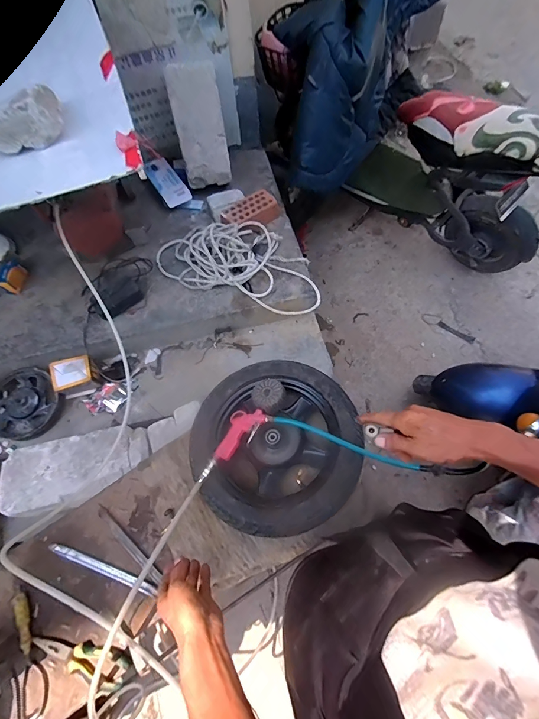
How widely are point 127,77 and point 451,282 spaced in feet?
5.67

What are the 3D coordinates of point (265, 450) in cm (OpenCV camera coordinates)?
(-0.9, 19.1, 72.7)

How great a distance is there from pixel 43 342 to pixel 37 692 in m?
1.05

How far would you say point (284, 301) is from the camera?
1.37 m

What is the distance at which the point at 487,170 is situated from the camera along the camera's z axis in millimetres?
1285

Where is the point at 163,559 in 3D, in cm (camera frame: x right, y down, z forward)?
(-21.1, 39.8, 69.2)

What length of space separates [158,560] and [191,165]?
1463mm

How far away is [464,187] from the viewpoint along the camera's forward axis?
4.651 ft

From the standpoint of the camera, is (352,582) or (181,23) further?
(181,23)

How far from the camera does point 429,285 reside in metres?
1.81

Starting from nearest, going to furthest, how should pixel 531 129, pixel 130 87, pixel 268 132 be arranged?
pixel 531 129 → pixel 130 87 → pixel 268 132

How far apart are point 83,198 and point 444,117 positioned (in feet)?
4.40

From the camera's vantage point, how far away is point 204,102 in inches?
53.93

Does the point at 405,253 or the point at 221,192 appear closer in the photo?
the point at 221,192

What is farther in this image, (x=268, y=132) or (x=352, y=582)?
(x=268, y=132)

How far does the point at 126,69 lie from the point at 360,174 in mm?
1120

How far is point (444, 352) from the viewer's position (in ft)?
5.35

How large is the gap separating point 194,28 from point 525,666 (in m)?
1.87

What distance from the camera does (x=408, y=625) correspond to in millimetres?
304

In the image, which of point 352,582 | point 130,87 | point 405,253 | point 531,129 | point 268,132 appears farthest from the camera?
point 268,132

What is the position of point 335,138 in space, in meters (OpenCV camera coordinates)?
(0.251, -0.840, 1.323)

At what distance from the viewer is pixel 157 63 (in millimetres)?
1388

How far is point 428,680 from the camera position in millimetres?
241
